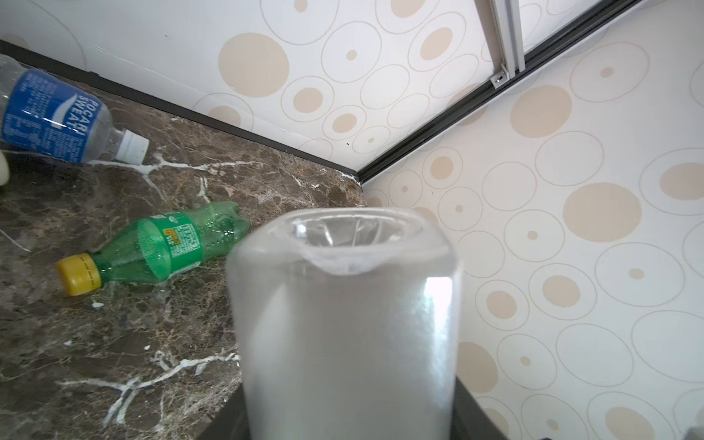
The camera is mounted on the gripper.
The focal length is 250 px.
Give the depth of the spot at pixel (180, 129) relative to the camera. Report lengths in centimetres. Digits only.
35.4
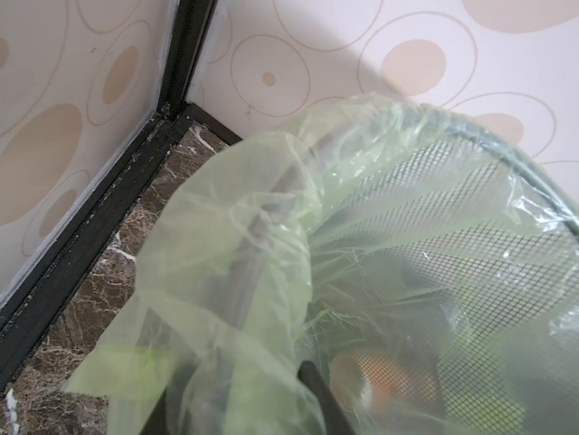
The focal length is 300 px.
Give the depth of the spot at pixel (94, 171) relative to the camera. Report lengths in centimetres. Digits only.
33.5
